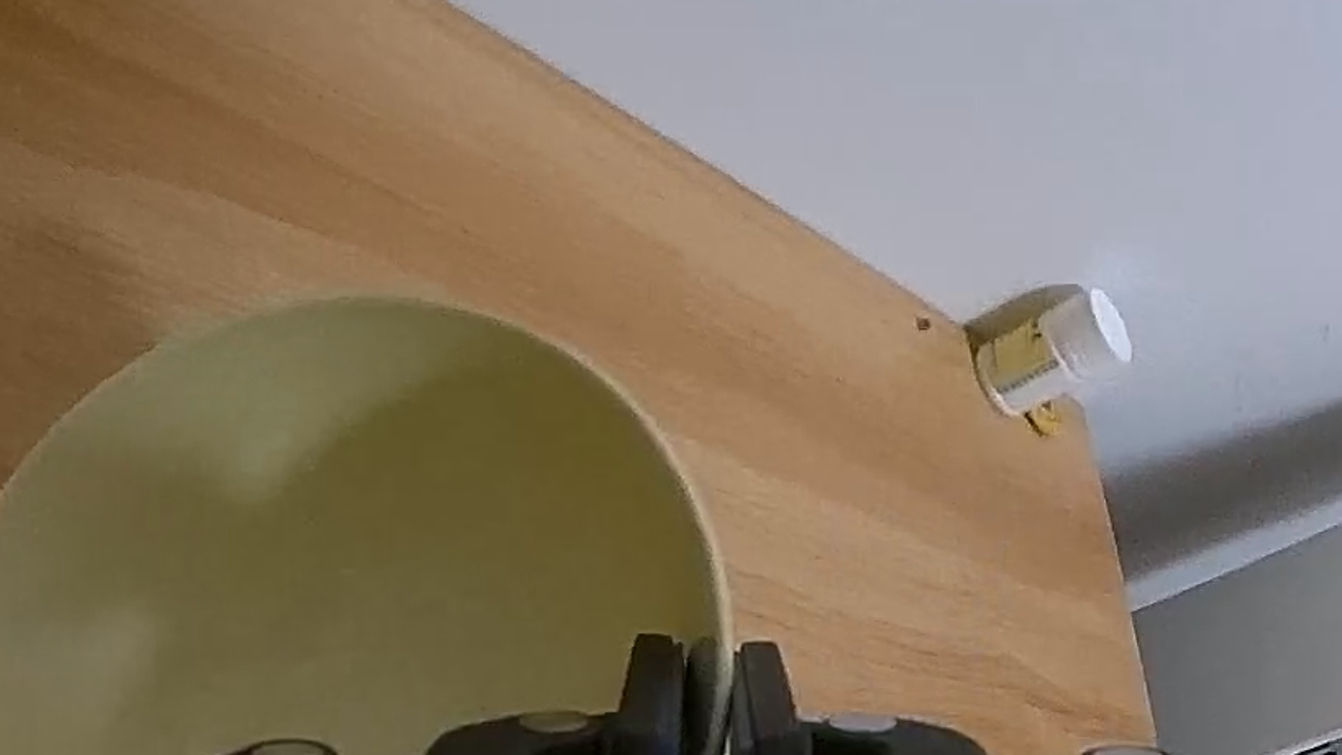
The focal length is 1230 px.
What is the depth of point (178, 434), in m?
0.165
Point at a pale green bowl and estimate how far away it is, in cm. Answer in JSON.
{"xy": [319, 573], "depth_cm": 17.0}
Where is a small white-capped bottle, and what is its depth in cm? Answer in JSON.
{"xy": [1049, 352], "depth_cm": 57.1}
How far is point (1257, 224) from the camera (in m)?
0.549
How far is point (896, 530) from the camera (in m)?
0.476
